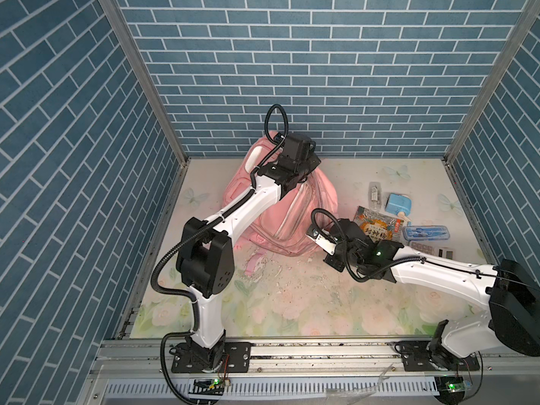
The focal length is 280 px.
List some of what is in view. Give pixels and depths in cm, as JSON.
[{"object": "blue pencil sharpener", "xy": [396, 203], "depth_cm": 102.5}, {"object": "clear plastic eraser case", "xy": [375, 188], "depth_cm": 111.6}]
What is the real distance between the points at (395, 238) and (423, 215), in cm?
15.9
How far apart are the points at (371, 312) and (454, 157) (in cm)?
79.8
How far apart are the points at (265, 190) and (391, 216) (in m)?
0.603
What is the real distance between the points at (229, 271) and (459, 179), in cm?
108.5
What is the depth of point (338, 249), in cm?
72.5
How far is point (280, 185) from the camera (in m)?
0.625
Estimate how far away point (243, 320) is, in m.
0.817
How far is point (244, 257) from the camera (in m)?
0.937
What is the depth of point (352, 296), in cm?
86.1
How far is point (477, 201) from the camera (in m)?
1.095
